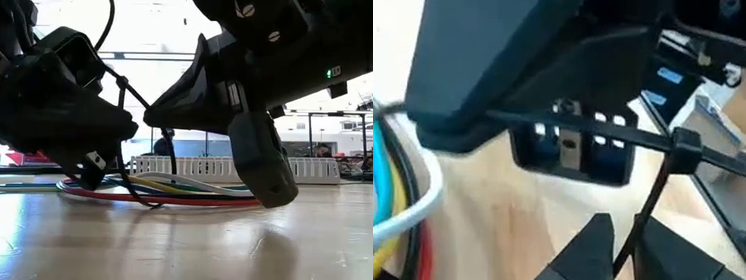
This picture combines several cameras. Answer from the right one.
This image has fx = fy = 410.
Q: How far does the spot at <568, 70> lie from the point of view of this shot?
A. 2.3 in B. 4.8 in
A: B
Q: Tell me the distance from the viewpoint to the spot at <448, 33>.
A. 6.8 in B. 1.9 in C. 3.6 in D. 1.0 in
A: C
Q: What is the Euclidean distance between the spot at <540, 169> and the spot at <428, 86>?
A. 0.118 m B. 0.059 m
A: A
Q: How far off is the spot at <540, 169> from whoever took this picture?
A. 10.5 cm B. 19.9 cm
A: B
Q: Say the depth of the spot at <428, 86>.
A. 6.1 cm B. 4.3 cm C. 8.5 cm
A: C
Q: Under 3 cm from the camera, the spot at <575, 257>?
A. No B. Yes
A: A
